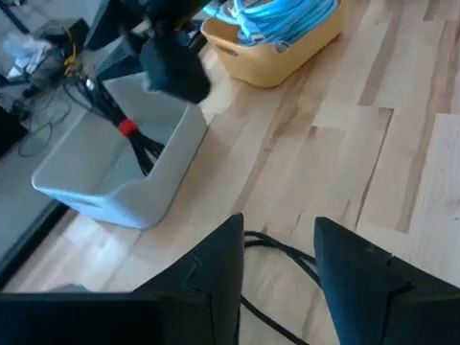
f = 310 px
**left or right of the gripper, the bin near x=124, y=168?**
left

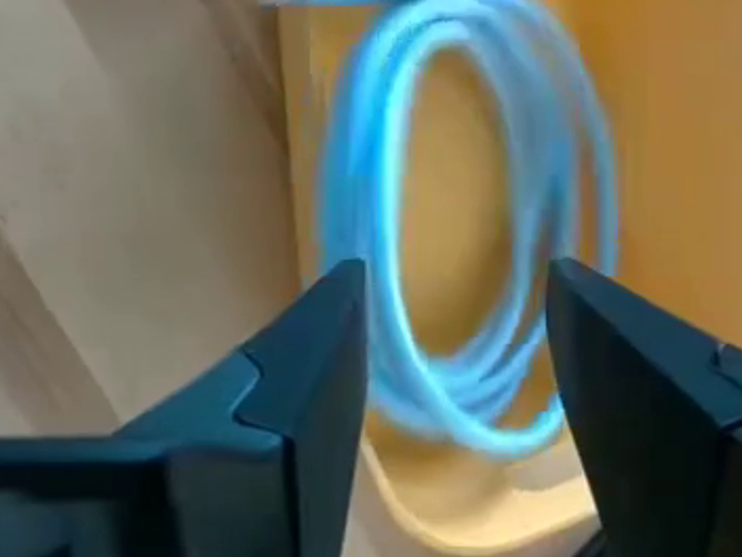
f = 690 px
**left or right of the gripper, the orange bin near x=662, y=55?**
right

